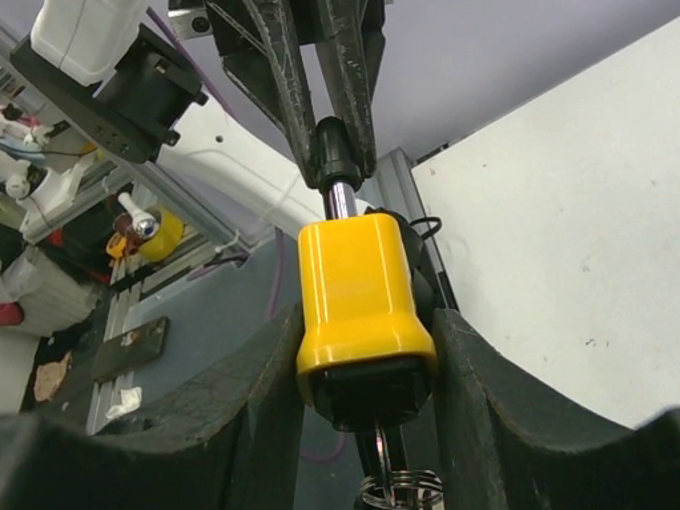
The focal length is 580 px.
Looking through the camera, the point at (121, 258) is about 111.7 centimetres away.
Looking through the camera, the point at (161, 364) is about 87.5 centimetres away.
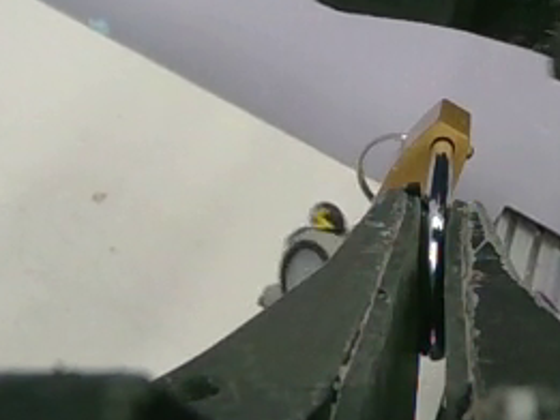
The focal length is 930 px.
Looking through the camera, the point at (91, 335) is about 69.8 centimetres away.
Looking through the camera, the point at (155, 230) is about 77.9 centimetres away.
